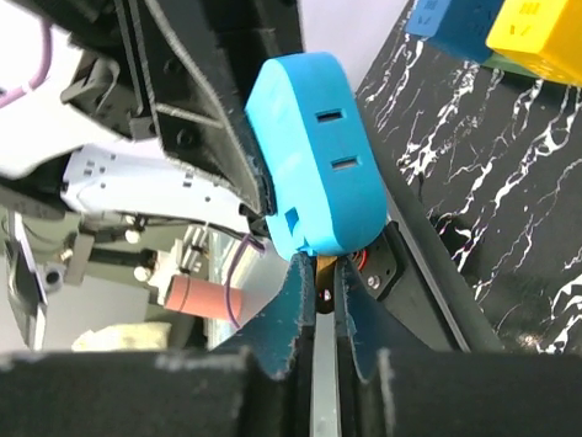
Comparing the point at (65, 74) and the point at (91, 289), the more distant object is the point at (91, 289).
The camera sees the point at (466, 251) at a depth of 41 cm.
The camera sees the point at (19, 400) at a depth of 3 cm.
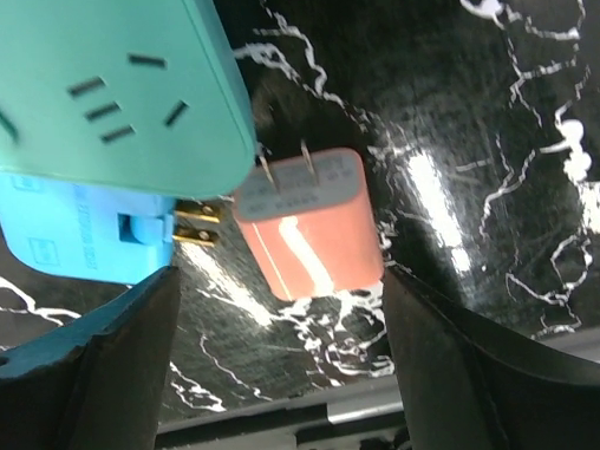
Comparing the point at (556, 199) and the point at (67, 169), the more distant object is the point at (556, 199).
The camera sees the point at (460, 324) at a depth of 10 cm.
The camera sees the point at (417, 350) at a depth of 11 cm.
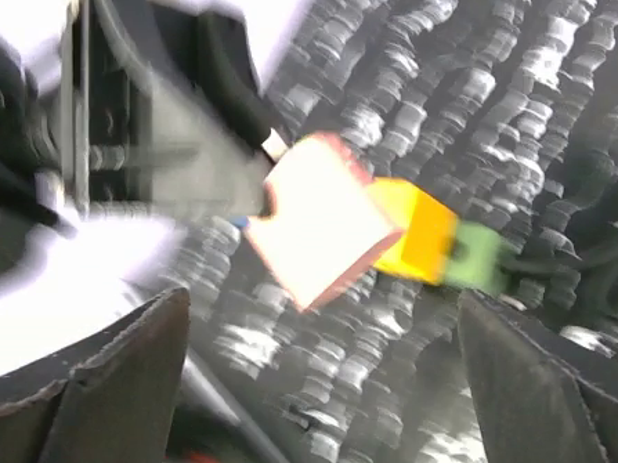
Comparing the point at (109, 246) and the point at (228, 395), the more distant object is the point at (109, 246).
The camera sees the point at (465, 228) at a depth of 42 cm.
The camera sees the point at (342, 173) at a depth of 17 cm.
